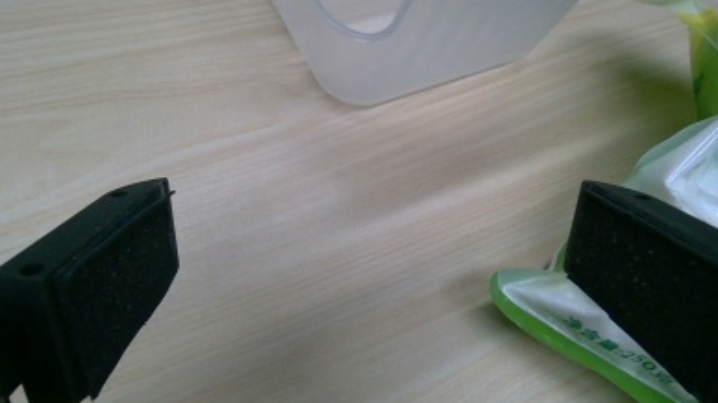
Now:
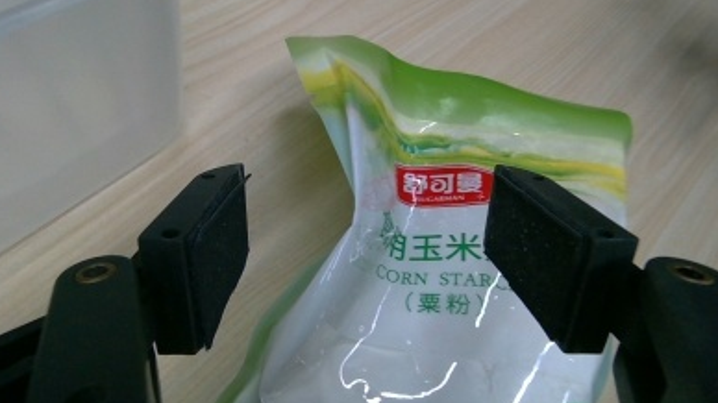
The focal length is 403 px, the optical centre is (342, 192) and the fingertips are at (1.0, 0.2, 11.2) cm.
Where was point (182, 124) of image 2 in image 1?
[529, 48]
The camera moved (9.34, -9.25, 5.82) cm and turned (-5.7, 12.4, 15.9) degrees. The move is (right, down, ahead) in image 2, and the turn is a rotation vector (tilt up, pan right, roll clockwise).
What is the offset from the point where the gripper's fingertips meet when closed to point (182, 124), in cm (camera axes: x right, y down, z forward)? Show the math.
Match in image 1: (529, 48)
Lens distortion: small
Without the rotation = (529, 48) rotated by (5.7, -12.4, -15.9) degrees = (388, -22)
Disparity in x = 388 - 182 = 206 px
Pixels from centre = 388 - 342 = 46 px
Depth = (focal length * move right - pixels from centre * move ahead) / disparity = (403 * 9.34 - 46 * 5.82) / 206 = (3764.02 - 267.72) / 206 = 3496.3 / 206 = 17.0 cm
Right of the camera = (x - centre x) * depth / focal length = (182 - 342) * 17.0 / 403 = -6.7 cm
Down from the camera = (y - centre y) * depth / focal length = (124 - 192) * 17.0 / 403 = -2.9 cm
Offset = (right, down, depth) - fingertips = (-6.7, -2.9, 17.0) - (1.0, 0.2, 11.2) = (-7.7, -3.1, 5.8) cm
Would closing now pinch that exact spot? no
